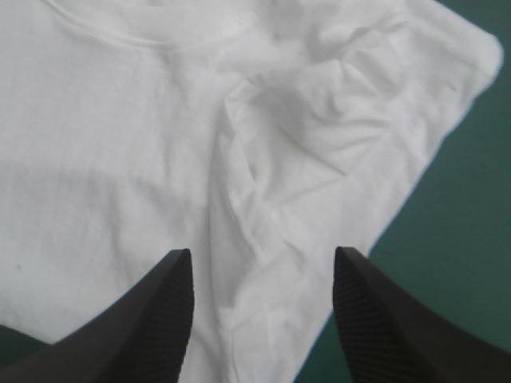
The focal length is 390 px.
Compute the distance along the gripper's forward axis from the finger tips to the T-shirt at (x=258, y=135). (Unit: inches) In the pointing direction, the distance still to close between the jaws and the T-shirt at (x=258, y=135) is 5.0 in.
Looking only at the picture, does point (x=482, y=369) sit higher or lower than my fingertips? Point (x=482, y=369) is lower in the picture.
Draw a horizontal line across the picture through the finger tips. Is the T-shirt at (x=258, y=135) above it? Yes.
